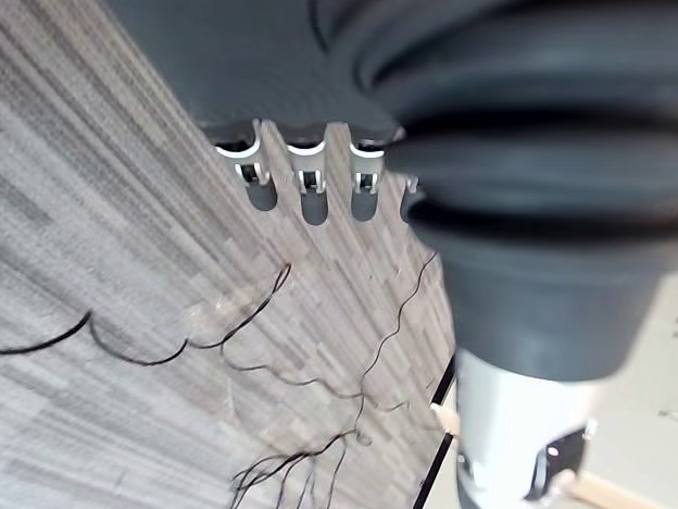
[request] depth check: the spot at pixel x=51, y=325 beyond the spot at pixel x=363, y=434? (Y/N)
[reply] N.
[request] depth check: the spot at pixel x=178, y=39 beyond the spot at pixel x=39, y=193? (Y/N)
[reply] N.
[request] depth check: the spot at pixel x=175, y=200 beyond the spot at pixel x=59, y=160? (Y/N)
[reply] Y.
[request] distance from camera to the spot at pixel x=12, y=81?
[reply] The camera is 45 cm from the spot at pixel x=12, y=81.
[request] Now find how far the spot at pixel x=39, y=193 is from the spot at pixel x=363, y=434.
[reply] 120 cm or so.
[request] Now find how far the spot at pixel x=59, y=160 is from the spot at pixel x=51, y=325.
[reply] The distance is about 26 cm.
